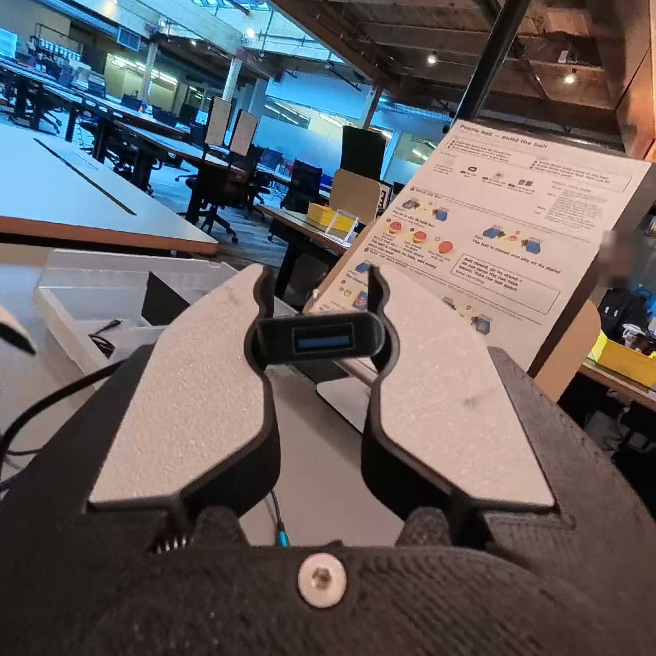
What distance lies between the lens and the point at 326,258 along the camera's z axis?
2341 millimetres

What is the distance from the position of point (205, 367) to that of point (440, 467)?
0.050 metres

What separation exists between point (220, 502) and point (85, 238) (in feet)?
2.996

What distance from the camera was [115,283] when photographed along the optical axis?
0.595 m

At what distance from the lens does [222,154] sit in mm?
4237

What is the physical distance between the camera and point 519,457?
0.071 m

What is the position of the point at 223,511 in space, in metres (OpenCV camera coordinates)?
(-0.016, 0.027, 0.062)

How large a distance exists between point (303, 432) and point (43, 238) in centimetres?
67.6

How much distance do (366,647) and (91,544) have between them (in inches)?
1.54

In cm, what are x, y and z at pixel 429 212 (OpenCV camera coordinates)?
(15.1, -17.5, 59.9)

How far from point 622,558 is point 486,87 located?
1.015 metres

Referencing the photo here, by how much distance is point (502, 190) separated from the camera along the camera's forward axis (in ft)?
1.892

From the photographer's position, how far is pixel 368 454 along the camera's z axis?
0.080 metres

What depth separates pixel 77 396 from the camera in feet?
1.482

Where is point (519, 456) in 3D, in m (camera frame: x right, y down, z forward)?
(0.032, 0.021, 0.072)

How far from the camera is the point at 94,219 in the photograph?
2.838ft

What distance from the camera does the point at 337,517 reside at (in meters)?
0.439
